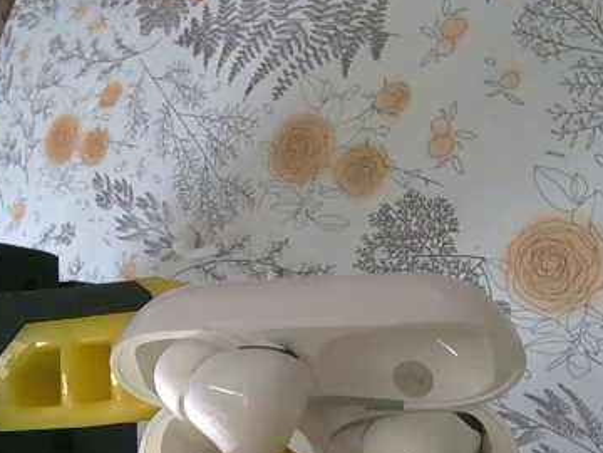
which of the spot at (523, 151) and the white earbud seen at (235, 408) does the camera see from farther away The spot at (523, 151)
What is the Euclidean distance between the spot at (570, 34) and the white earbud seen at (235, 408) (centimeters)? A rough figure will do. 27 cm
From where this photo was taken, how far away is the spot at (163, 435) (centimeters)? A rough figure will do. 11 cm
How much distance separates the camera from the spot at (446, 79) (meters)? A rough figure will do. 0.33 m
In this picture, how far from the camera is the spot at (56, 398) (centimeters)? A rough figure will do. 12 cm
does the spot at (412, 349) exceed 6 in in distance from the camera Nope
